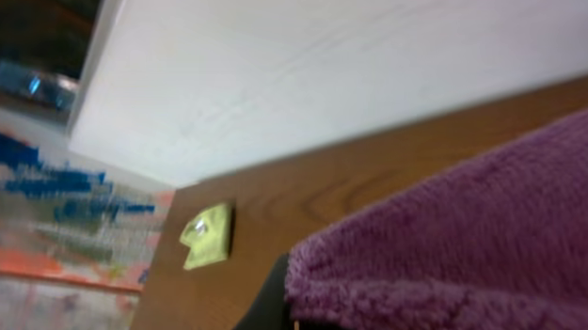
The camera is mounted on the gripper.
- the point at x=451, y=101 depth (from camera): 38 centimetres
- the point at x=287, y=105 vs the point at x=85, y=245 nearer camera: the point at x=287, y=105
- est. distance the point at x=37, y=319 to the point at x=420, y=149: 130 centimetres
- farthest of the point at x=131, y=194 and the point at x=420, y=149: the point at x=131, y=194
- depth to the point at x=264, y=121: 57 centimetres
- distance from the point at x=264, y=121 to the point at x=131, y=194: 90 centimetres
